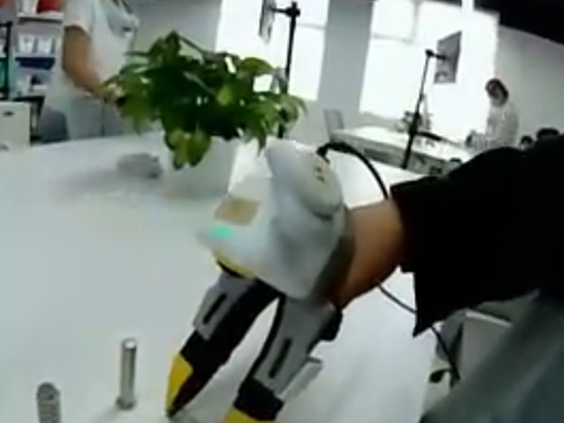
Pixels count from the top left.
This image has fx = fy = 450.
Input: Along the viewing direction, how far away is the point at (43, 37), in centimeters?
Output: approximately 483.7 centimeters
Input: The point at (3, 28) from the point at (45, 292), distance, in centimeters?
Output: approximately 418.2 centimeters
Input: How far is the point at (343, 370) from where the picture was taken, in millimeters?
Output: approximately 414 millimeters
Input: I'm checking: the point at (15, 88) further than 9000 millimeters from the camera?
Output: no
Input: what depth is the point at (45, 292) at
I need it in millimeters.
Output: approximately 442 millimeters
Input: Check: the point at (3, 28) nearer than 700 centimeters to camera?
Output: yes
